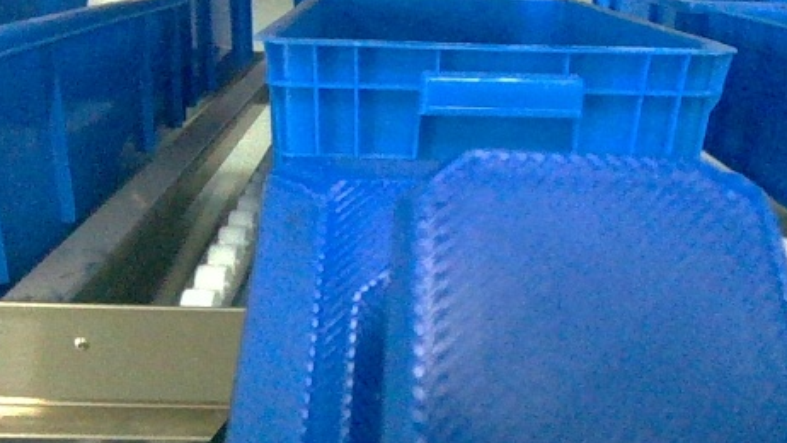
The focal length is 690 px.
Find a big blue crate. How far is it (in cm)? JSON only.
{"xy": [379, 74], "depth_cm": 45.4}
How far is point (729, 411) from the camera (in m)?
0.064
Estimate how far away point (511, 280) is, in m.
0.071
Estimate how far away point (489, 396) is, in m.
0.064
